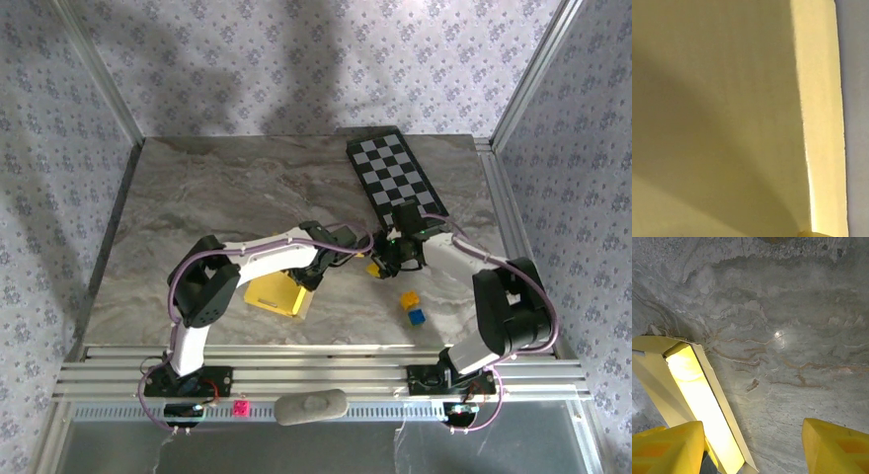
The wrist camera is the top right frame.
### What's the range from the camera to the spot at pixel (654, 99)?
3.5 in, roughly.

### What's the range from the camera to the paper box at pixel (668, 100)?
3.4 in, roughly.

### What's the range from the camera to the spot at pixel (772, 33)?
3.1 in, roughly.

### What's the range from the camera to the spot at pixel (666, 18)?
3.3 in, roughly.

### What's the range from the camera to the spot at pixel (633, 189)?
4.1 in, roughly.

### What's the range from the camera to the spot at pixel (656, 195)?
4.0 in, roughly.

